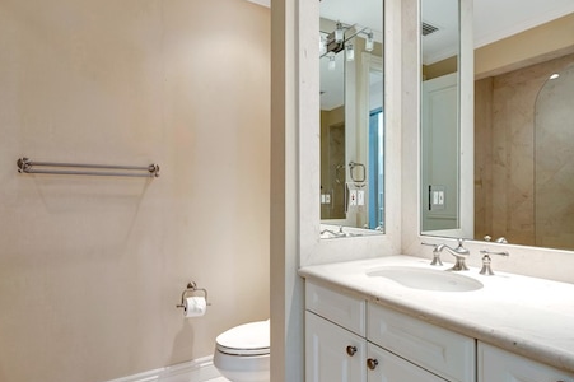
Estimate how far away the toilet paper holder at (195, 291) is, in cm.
217.8
